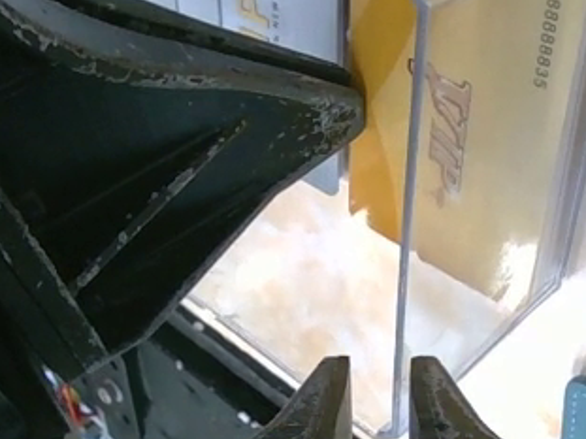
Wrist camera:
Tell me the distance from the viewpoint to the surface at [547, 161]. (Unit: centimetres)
16.6

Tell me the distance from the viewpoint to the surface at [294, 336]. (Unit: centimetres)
29.6

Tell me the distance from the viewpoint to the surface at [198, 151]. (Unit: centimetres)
16.2

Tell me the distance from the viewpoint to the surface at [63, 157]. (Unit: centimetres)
14.5

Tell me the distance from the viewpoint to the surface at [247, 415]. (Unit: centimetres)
35.4

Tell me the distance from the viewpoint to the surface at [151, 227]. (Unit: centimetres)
16.7

